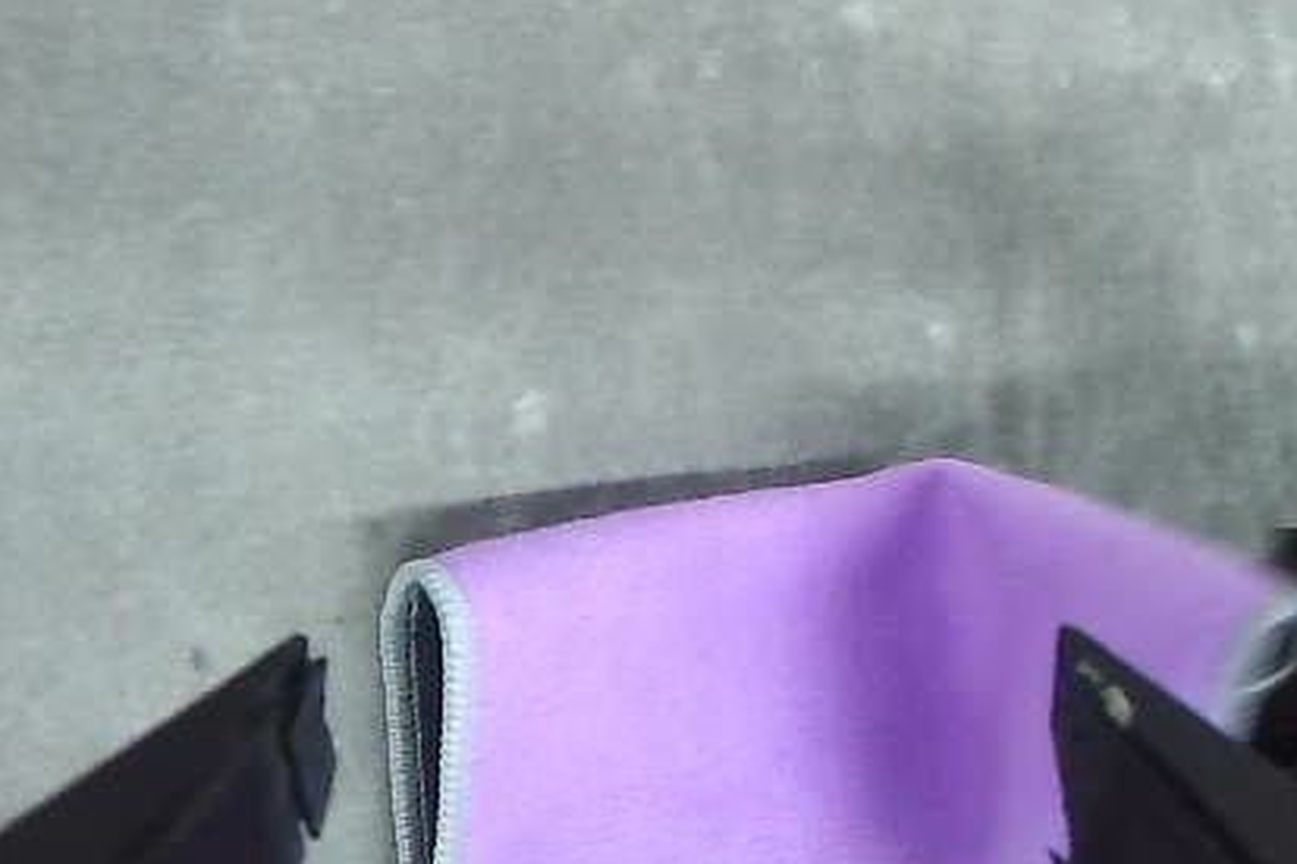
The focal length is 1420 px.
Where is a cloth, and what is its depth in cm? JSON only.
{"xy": [720, 746], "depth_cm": 32.0}
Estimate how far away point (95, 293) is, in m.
0.28
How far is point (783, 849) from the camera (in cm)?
32.1
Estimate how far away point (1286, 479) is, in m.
0.46
